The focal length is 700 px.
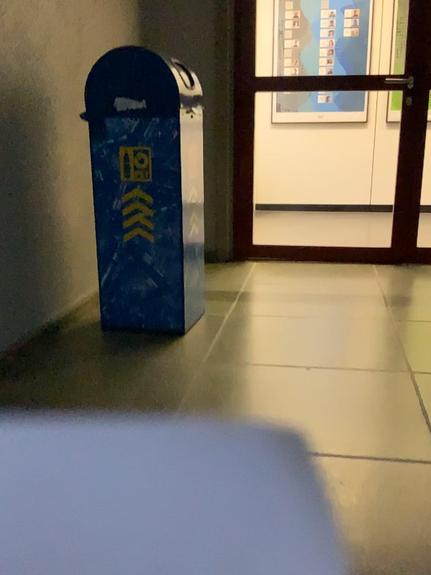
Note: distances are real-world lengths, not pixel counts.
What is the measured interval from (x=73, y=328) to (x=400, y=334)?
1352 millimetres

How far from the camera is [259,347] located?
8.80ft

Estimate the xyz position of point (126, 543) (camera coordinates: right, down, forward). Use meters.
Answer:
(-0.20, 0.57, 1.52)

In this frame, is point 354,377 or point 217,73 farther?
point 217,73

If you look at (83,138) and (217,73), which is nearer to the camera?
(83,138)

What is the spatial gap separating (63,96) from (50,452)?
1.70m

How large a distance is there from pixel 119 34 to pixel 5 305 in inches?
73.3

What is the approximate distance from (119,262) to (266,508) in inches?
57.4

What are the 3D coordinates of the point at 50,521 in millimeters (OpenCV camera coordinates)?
(-381, 539, 1587)

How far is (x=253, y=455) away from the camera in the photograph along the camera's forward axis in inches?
70.6

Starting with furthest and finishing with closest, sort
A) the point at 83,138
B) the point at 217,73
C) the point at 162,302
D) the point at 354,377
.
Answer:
the point at 217,73 > the point at 83,138 > the point at 162,302 > the point at 354,377

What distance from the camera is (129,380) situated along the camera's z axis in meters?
2.36

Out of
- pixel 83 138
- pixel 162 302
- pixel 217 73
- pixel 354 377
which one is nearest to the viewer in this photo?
pixel 354 377

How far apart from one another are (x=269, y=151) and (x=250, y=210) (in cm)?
38

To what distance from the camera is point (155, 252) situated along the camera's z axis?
278 cm

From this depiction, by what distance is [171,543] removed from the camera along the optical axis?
4.97ft

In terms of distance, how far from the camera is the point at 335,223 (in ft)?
14.4

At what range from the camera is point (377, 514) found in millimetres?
1541

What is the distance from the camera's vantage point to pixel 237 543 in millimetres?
1508

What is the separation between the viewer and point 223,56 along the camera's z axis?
13.9 ft

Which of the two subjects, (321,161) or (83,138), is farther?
(321,161)

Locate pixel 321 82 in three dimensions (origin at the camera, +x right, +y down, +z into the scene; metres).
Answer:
(0.63, -1.20, 4.18)

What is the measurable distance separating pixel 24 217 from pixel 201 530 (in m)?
1.47
